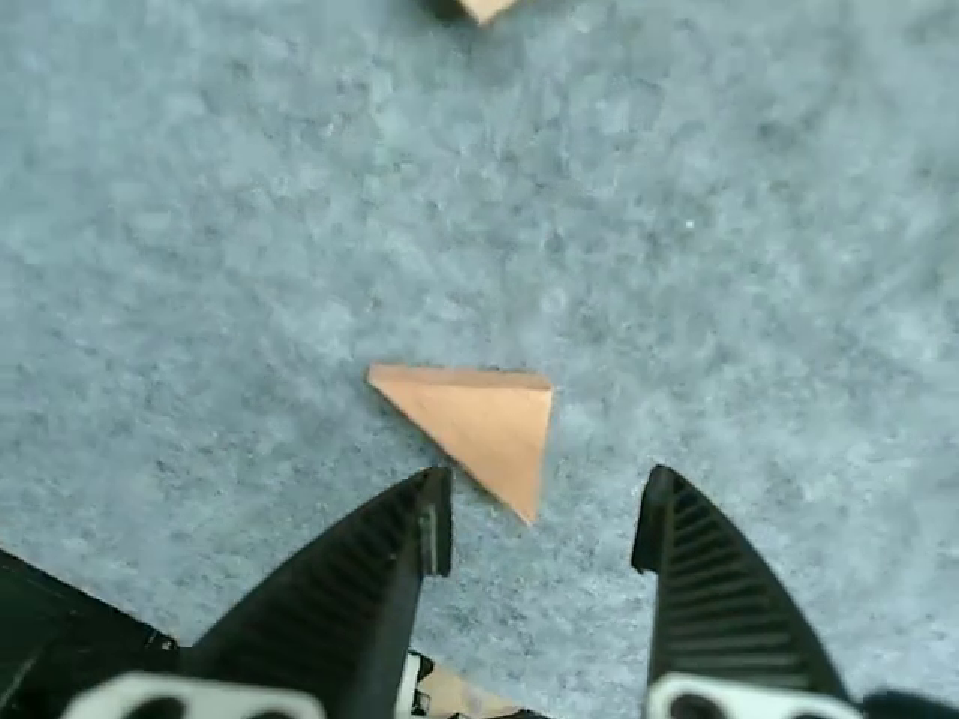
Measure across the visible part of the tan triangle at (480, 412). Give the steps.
Actual span ≈ 2.1 cm
Endpoints: (445, 452), (517, 372)
Span in the image = √((517 - 445)² + (452 - 372)²) = 108 px
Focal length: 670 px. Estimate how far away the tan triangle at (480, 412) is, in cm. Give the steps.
Distance from the camera = focal length × actual span / span in the image = 670 × 2.1 / 108 = 13.0 cm
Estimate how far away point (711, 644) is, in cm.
8.3
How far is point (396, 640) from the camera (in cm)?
9.5
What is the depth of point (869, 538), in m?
0.153
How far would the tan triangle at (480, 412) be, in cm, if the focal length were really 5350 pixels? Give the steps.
Distance from the camera = focal length × actual span / span in the image = 5350 × 2.1 / 108 = 104.0 cm
